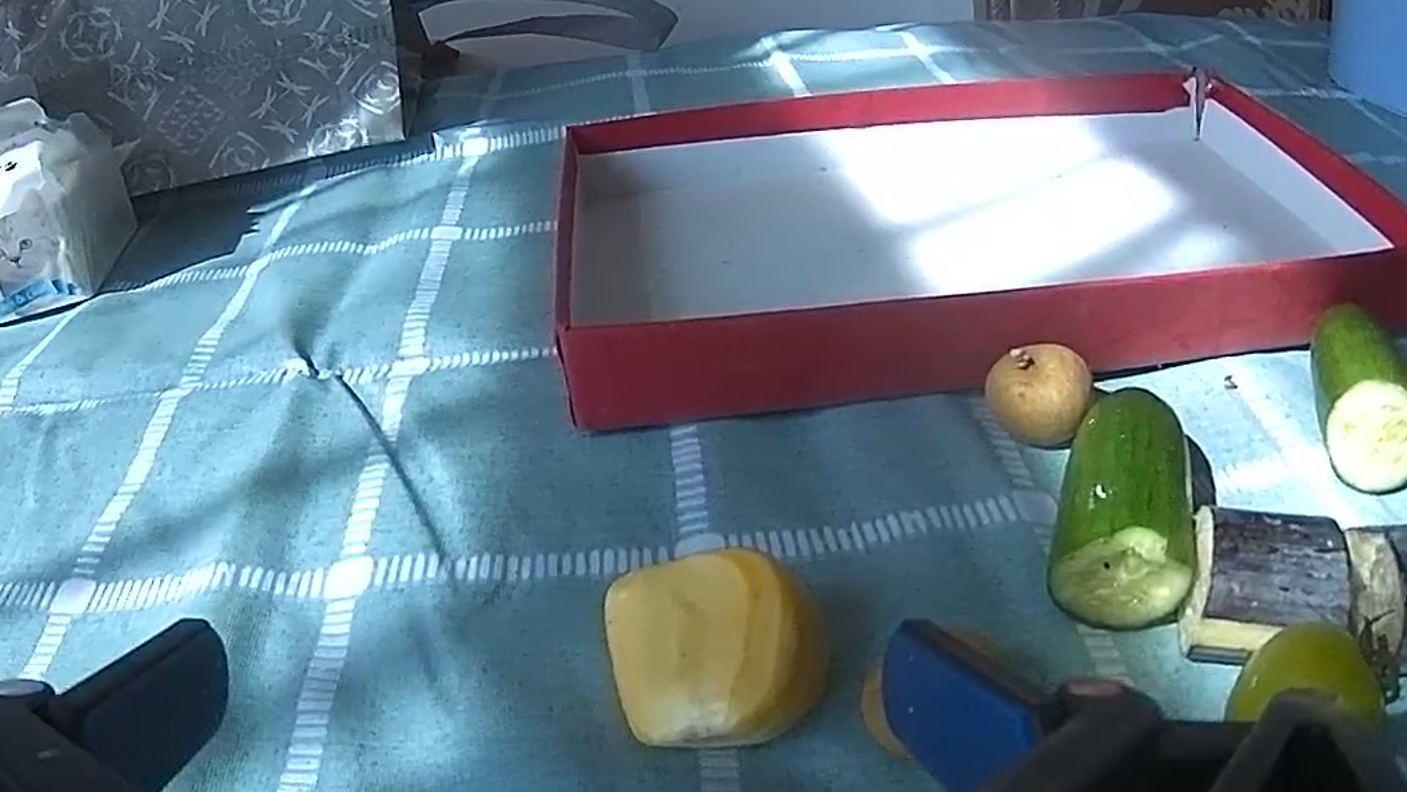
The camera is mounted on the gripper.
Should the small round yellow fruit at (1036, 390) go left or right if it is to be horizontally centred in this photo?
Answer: left
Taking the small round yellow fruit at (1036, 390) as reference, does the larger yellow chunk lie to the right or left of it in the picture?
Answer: left
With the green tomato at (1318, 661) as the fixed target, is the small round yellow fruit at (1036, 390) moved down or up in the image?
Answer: down
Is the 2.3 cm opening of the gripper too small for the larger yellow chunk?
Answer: Yes
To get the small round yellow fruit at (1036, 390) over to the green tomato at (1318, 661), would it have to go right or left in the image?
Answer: right
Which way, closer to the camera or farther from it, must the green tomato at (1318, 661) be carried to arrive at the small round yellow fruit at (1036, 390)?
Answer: farther
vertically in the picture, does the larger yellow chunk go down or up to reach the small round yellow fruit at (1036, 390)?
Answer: up
